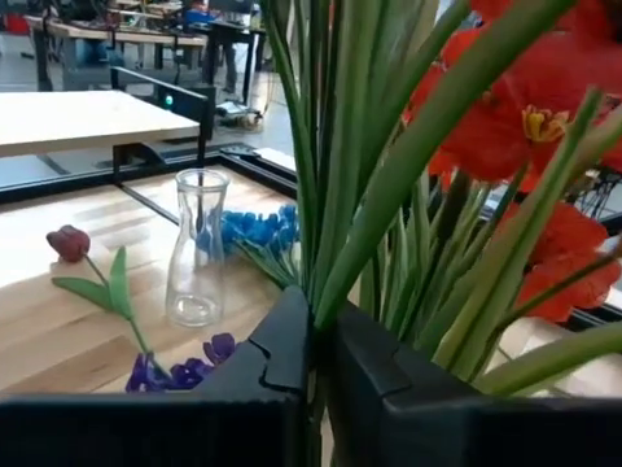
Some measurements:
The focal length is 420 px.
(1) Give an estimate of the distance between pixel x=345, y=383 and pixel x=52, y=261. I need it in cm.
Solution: 47.2 cm.
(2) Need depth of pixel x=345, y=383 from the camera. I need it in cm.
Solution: 7.6 cm.
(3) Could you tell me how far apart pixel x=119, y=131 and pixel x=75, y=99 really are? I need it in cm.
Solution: 15.0 cm.
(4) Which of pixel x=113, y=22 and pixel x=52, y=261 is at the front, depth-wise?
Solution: Pixel x=52, y=261.
